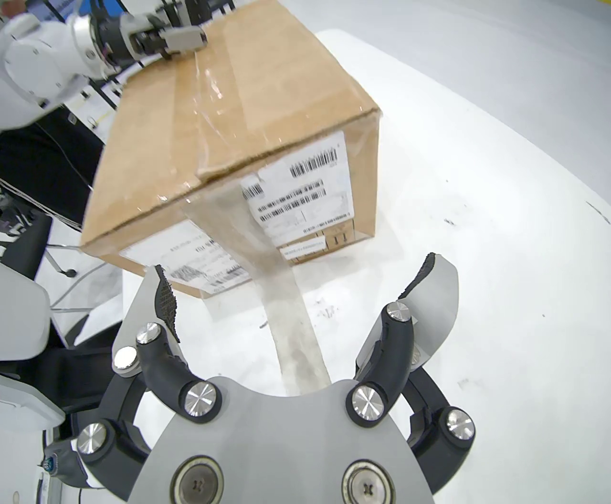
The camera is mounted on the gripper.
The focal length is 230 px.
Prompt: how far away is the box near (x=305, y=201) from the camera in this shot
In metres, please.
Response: 0.182 m

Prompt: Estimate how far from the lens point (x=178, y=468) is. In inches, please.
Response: 1.8 in

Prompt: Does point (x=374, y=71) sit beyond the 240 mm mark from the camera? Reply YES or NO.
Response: YES

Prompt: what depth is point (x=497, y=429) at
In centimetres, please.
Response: 16.0 cm

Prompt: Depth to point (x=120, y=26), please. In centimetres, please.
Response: 26.2 cm

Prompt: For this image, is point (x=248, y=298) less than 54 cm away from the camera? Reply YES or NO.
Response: YES

